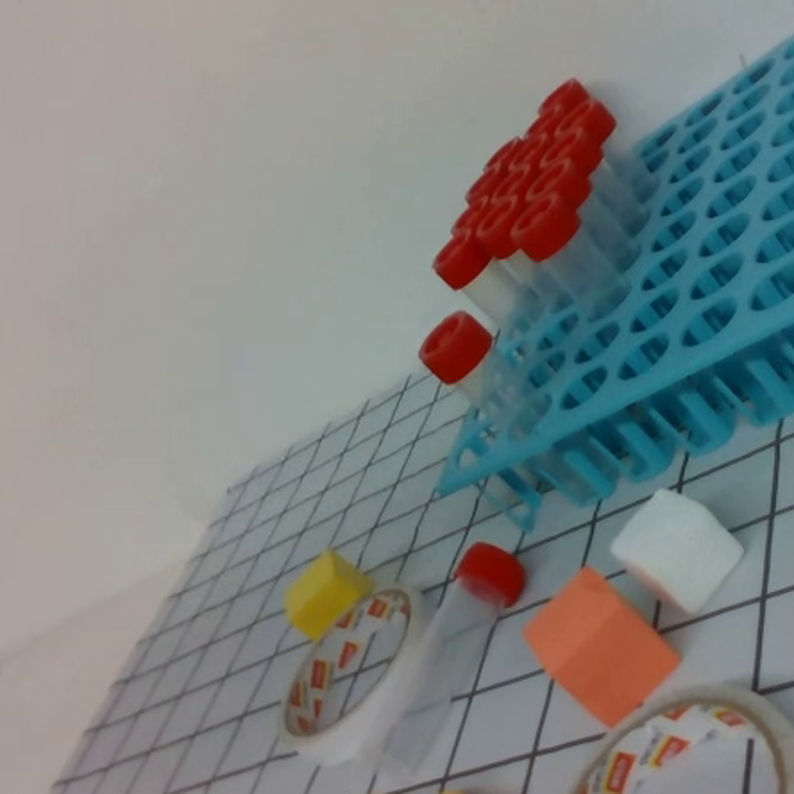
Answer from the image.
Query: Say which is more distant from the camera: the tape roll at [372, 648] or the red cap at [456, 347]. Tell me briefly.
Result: The farther one is the tape roll.
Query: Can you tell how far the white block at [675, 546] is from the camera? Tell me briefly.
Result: 397mm from the camera.
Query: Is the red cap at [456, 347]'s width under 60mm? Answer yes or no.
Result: Yes
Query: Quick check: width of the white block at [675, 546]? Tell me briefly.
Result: Something like 41mm.
